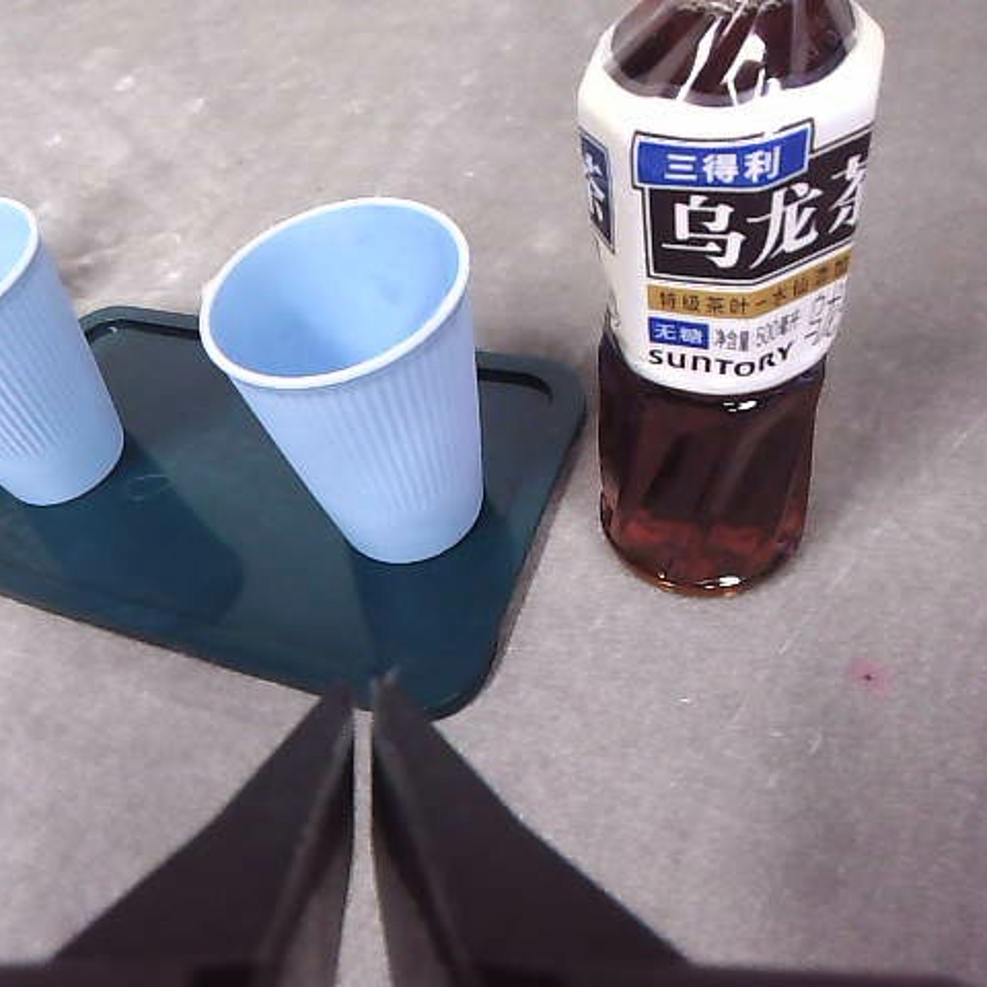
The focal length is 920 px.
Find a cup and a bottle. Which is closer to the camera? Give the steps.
Cup: pixel (334, 319), depth ≈ 32.3 cm
Bottle: pixel (726, 112), depth ≈ 17.7 cm
Depths: 17.7 < 32.3
Answer: bottle
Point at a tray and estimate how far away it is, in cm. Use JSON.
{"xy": [202, 554], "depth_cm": 36.4}
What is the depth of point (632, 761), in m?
0.28
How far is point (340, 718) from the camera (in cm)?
10.8
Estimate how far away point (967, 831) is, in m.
0.24
